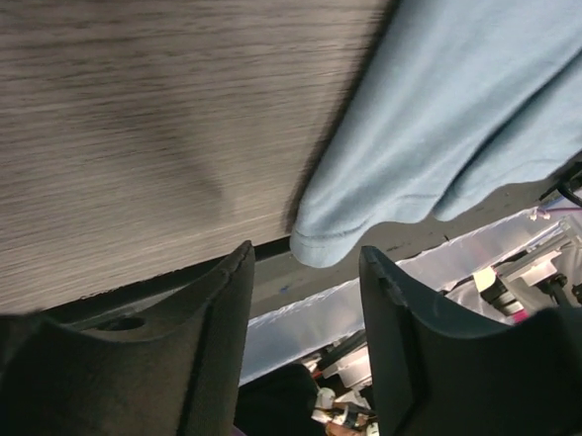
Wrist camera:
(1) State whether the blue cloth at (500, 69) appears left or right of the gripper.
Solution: right
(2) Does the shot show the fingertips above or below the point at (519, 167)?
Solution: below
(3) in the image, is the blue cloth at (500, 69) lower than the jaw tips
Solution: no
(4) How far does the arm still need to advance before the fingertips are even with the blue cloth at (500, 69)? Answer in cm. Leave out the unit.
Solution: 4.8
